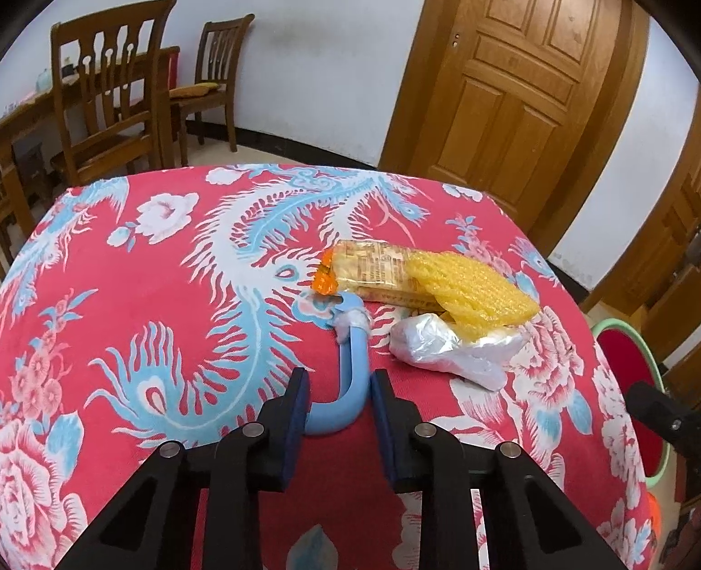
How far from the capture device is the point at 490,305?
12.8 cm

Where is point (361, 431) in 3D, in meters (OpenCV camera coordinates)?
(0.005, 0.066, 0.115)

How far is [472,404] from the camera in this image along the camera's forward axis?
0.14m

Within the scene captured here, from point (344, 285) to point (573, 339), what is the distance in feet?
0.70

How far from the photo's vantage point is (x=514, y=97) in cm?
96.3

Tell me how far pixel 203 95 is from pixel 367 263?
5.228ft

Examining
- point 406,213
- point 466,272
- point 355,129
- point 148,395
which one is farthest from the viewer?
point 355,129

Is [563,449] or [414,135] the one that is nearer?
[563,449]

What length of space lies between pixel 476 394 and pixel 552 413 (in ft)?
0.23

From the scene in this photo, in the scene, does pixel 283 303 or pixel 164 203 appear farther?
pixel 164 203

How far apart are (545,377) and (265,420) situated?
0.19 m

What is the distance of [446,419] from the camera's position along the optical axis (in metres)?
0.13

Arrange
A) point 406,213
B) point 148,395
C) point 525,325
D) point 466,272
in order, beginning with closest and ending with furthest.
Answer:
point 148,395 → point 466,272 → point 525,325 → point 406,213

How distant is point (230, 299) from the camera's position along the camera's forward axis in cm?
15.0

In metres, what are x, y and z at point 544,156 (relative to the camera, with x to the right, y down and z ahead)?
(0.975, -0.666, 1.061)

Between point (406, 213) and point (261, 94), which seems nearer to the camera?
point (406, 213)

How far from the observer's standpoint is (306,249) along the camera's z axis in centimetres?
19.2

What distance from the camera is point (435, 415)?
0.419 feet

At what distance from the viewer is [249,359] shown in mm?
129

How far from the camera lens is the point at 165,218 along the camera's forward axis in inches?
7.35

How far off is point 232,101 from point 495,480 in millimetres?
1826

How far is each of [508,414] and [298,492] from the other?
123 millimetres

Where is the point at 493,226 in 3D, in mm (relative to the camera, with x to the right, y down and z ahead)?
(165, -70, 291)
